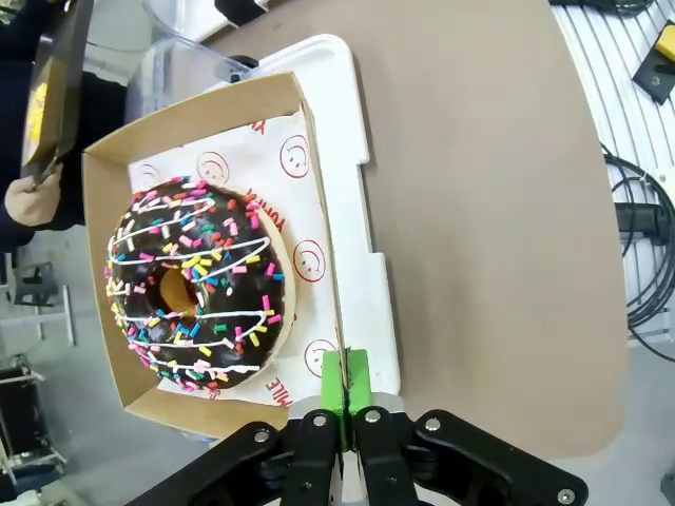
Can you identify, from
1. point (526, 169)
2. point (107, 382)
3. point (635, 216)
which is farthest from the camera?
point (107, 382)

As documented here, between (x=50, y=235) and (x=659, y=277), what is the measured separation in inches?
153.22

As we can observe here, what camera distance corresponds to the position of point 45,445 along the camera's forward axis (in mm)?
3276

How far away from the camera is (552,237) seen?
13.36 inches

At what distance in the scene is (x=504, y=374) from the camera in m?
0.36

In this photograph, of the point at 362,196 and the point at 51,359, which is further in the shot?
the point at 51,359

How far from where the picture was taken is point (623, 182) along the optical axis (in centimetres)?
40.0

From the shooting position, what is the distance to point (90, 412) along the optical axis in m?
2.55

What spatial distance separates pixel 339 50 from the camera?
408 mm

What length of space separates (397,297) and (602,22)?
0.53 meters

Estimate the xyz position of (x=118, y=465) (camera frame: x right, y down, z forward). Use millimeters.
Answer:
(-1762, 1679, 2399)

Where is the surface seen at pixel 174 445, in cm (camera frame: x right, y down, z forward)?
(-100.0, 115.8, 200.9)

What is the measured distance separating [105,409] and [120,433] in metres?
0.23

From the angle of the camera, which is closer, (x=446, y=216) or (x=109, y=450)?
(x=446, y=216)

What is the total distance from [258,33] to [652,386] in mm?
805

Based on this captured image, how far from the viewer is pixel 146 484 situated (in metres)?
2.22

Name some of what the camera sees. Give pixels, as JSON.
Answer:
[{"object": "sprinkle donut", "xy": [196, 287]}, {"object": "cardboard tray", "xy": [189, 117]}]

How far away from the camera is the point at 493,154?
363mm
